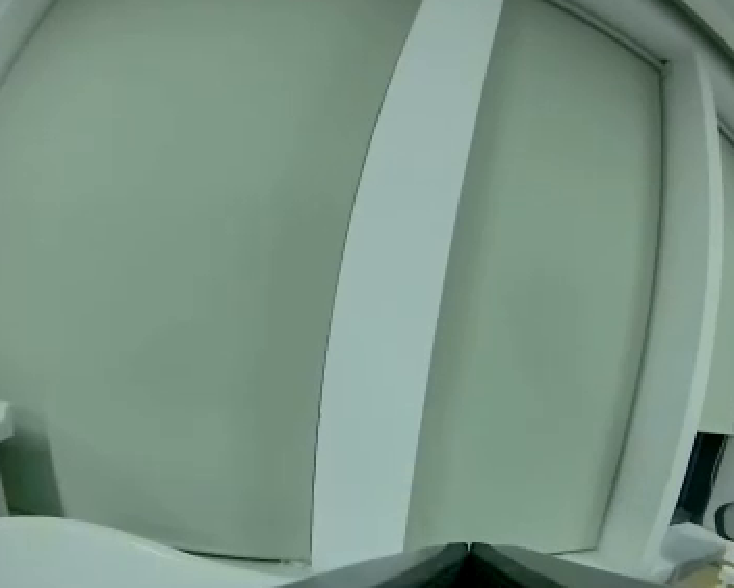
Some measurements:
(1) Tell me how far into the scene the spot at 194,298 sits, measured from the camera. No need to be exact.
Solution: approx. 75 cm
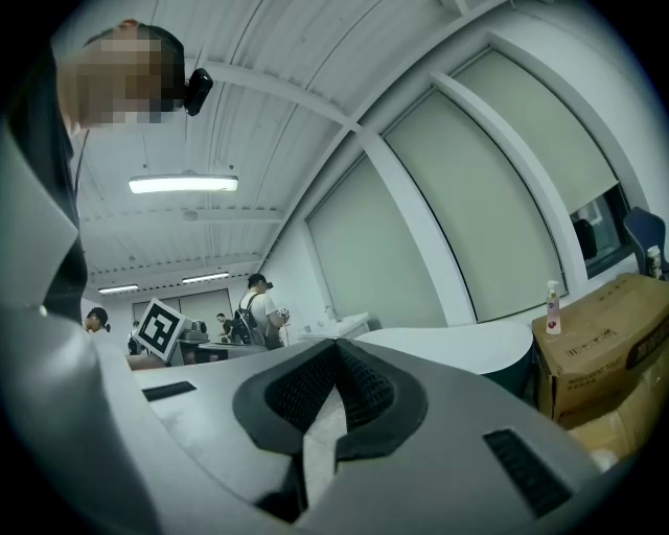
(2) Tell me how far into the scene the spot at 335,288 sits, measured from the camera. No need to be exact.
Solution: approx. 234 cm
